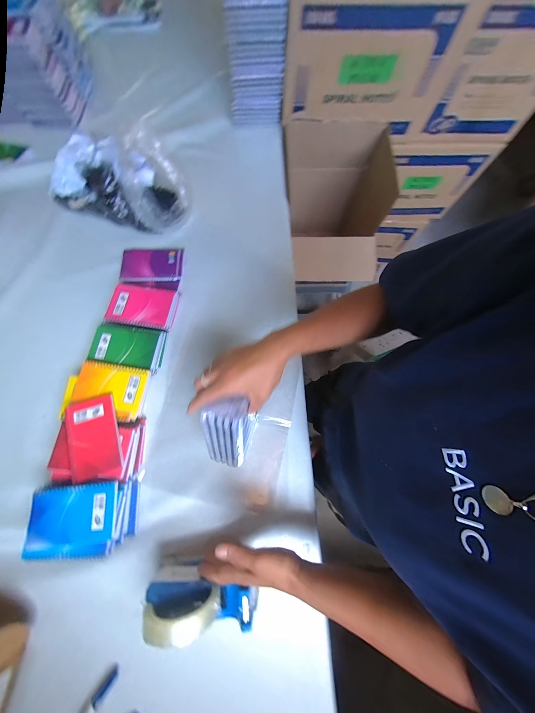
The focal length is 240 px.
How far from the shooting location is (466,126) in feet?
2.356

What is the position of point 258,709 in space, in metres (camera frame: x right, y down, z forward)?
(-0.014, 0.557, 0.371)

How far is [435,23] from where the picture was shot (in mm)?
516

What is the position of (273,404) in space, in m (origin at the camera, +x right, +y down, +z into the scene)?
(0.011, 0.099, 0.479)

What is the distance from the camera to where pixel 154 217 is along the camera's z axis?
0.539 m

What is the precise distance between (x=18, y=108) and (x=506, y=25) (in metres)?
1.232

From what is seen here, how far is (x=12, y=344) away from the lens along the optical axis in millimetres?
550

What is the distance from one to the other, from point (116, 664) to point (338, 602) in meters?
0.375

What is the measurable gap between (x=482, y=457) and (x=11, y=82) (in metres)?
1.260

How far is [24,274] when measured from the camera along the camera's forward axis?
60.1 cm

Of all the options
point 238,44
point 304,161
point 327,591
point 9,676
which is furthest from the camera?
point 304,161

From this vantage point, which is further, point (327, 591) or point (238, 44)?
point (238, 44)

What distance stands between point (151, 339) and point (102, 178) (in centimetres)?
40.0

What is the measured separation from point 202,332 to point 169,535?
0.389 metres

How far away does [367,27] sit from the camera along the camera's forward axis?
1.683 feet

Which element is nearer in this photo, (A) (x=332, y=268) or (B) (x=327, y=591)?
(B) (x=327, y=591)

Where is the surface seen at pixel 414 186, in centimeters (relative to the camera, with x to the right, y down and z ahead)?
(55.2, -63.7, 88.2)

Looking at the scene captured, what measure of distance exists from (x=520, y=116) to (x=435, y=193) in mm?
248

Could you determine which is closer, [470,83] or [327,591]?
[327,591]

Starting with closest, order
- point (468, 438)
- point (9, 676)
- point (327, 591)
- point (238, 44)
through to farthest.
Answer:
point (468, 438) → point (327, 591) → point (9, 676) → point (238, 44)

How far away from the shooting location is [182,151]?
64.6 centimetres

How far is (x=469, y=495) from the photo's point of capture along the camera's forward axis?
0.596ft

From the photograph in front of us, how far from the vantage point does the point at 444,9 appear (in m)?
0.501
